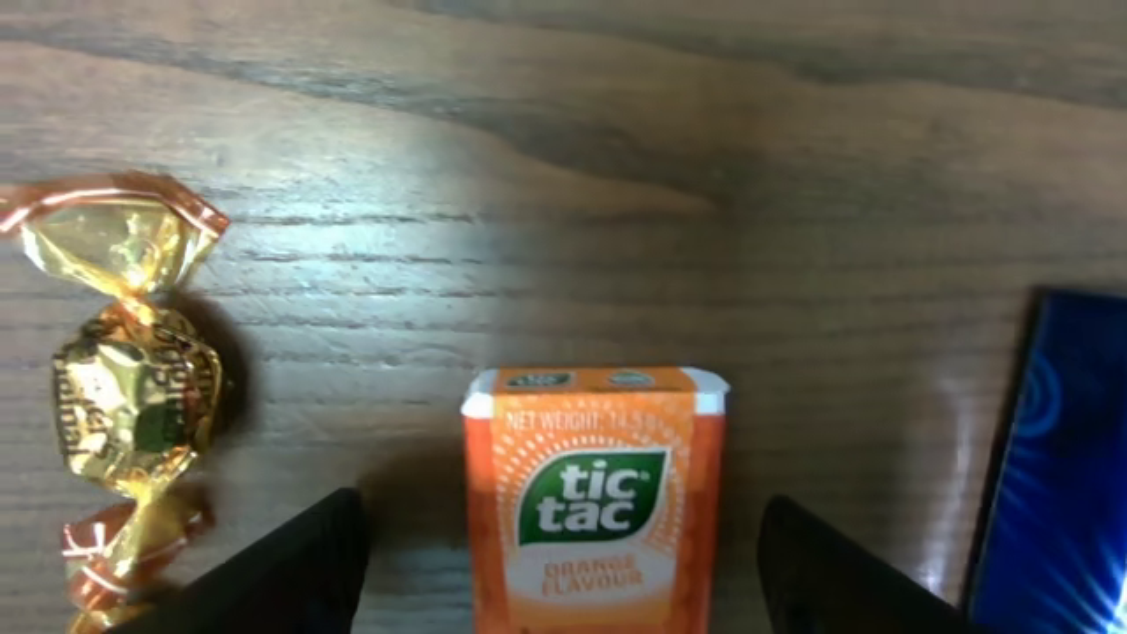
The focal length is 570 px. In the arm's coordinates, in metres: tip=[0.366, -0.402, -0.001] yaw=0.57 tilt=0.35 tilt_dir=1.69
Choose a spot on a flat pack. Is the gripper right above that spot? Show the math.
Flat pack: pixel (1057, 476)
Going straight down, the gripper lands at: (552, 529)
Error right in the picture ≈ 0.082 m
Error up in the picture ≈ 0.011 m
Picture right, in the arm's axes = (cos(yaw), sin(yaw)) = (cos(0.57), sin(0.57)) = (0.842, 0.540)
Picture up, in the arm's axes = (-sin(yaw), cos(yaw)) = (-0.540, 0.842)
Move = error right · picture right + error up · picture up = 0.082 · (0.842, 0.540) + 0.011 · (-0.540, 0.842) = (0.063, 0.054) m
New position = tip + move = (0.366, -0.402) + (0.063, 0.054) = (0.429, -0.348) m
Length of the move = √(0.063² + 0.054²) = 0.083 m
Lined up (within 0.02 m)? 0.083 ≥ 0.02, so no
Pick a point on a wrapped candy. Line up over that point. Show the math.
Wrapped candy: pixel (124, 397)
Going straight down, the gripper lands at: (552, 529)
Error right in the picture ≈ -0.063 m
Error up in the picture ≈ 0.025 m
Picture right, in the arm's axes = (cos(yaw), sin(yaw)) = (cos(0.57), sin(0.57)) = (0.842, 0.540)
Picture up, in the arm's axes = (-sin(yaw), cos(yaw)) = (-0.540, 0.842)
Move = error right · picture right + error up · picture up = -0.063 · (0.842, 0.540) + 0.025 · (-0.540, 0.842) = (-0.067, -0.013) m
New position = tip + move = (0.366, -0.402) + (-0.067, -0.013) = (0.299, -0.415) m
Length of the move = √((-0.067)² + (-0.013)²) = 0.068 m
Already lined up (within 0.02 m)? 0.068 ≥ 0.02, so no
